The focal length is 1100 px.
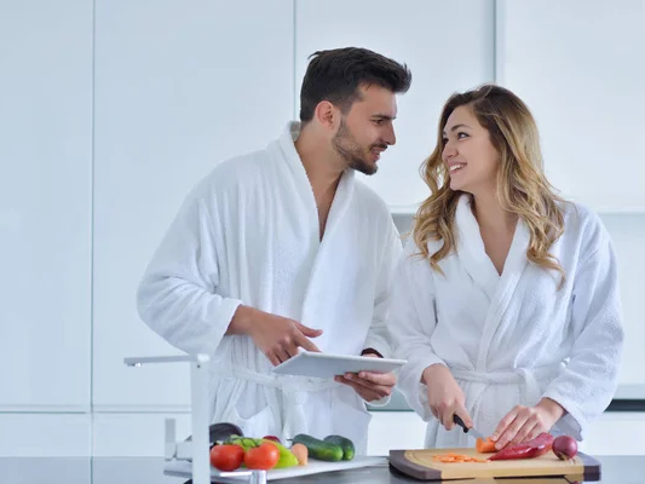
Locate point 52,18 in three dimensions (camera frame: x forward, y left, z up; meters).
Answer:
(3.71, 0.90, 0.75)

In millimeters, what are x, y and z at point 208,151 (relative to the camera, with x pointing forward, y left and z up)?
(3703, 381, 302)

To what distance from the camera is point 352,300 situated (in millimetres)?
2698

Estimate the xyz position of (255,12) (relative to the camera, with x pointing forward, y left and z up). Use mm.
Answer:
(3707, 223, 770)

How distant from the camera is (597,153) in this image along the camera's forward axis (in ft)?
12.3

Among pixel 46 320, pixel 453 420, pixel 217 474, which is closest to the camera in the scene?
pixel 217 474

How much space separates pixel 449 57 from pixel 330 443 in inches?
77.5

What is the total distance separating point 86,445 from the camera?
12.0ft

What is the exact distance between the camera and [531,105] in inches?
148

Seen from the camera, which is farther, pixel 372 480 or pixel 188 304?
pixel 188 304

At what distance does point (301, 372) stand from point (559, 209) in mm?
811

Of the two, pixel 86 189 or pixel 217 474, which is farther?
pixel 86 189

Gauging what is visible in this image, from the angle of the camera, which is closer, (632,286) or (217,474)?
(217,474)

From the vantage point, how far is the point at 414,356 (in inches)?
101

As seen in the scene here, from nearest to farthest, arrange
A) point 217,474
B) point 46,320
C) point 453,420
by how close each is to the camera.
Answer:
point 217,474, point 453,420, point 46,320

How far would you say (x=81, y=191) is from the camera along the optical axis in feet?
12.1

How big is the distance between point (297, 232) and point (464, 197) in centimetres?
43

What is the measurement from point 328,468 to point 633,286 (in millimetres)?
2405

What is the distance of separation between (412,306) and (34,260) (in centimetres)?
156

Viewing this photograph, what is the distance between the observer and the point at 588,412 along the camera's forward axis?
2.43m

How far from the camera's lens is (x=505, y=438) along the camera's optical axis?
221 cm

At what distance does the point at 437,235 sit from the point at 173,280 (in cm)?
65

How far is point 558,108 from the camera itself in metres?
3.76
